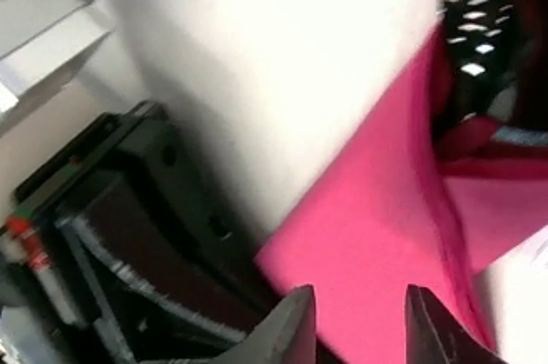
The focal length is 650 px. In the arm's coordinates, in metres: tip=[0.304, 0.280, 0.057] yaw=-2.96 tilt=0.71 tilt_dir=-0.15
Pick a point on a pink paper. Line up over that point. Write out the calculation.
Pink paper: at (393, 217)
Going straight down, the gripper lands at: (435, 237)
Offset right in the picture ~ -0.017 m
Offset up in the picture ~ -0.006 m (measured in the arm's xy plane; from this camera angle, the point appears above the landing spot)
Picture right, in the arm's axes = (cos(yaw), sin(yaw)) = (cos(-2.96), sin(-2.96)) = (-0.984, -0.181)
Picture up, in the arm's axes = (-sin(yaw), cos(yaw)) = (0.181, -0.984)
Move = offset right * picture right + offset up * picture up = -0.017 * (-0.984, -0.181) + (-0.006) * (0.181, -0.984) = (0.016, 0.009) m
New position = tip + move = (0.304, 0.280) + (0.016, 0.009) = (0.320, 0.289) m
Distance to move = sqrt(0.016**2 + 0.009**2) = 0.018 m
Lined up before the move (within 0.02 m)? 0.018 < 0.02, so yes
